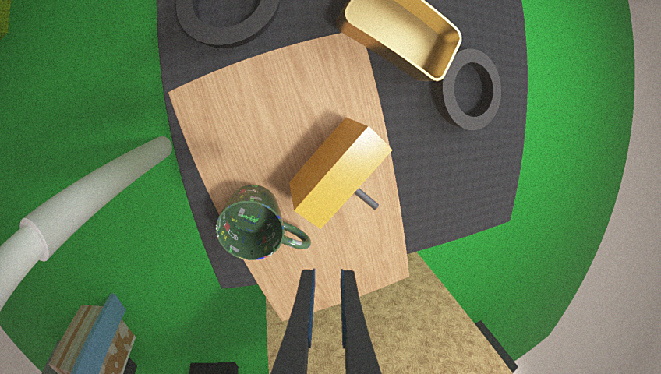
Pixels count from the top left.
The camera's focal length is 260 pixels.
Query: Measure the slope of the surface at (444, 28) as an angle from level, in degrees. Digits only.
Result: 90
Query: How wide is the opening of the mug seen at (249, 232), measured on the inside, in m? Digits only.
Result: 0.070
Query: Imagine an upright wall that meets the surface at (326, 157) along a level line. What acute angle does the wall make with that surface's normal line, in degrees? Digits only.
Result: 90
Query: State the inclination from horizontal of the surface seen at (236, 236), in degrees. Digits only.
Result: 85
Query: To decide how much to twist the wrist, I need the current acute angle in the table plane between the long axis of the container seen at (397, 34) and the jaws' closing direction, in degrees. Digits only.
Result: 27
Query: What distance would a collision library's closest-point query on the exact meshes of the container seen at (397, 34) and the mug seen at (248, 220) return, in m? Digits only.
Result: 0.202
